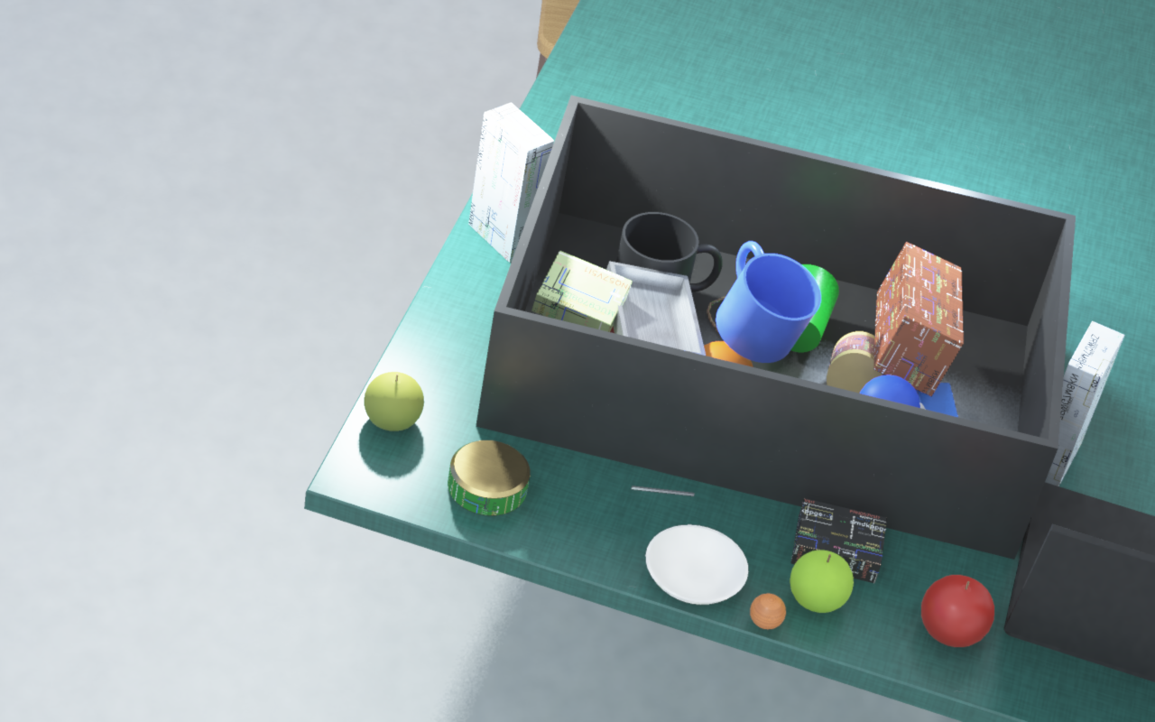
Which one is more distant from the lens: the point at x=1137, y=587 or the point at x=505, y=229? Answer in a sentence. From the camera's viewpoint, the farther of the point at x=1137, y=587 and the point at x=505, y=229 is the point at x=505, y=229.
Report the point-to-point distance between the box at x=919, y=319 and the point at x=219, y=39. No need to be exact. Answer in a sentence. Measured in 3D, the distance from the box at x=919, y=319 to the point at x=219, y=39 is 203 centimetres.
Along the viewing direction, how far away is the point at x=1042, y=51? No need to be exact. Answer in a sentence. The depth of the point at x=1042, y=51 is 332 centimetres.
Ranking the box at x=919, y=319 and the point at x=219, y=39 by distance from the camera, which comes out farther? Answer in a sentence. Given the box at x=919, y=319 and the point at x=219, y=39, the farther one from the lens is the point at x=219, y=39.
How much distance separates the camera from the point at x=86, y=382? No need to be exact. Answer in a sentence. In camera coordinates, the point at x=86, y=382 has a depth of 358 centimetres.
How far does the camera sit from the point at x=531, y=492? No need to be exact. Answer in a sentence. The point at x=531, y=492 lies at roughly 256 centimetres from the camera.
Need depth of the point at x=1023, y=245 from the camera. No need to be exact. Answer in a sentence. Looking through the camera, the point at x=1023, y=245 is about 280 centimetres away.
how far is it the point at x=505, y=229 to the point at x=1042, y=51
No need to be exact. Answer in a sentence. The distance separating the point at x=505, y=229 and the point at x=1042, y=51 is roughly 93 centimetres.
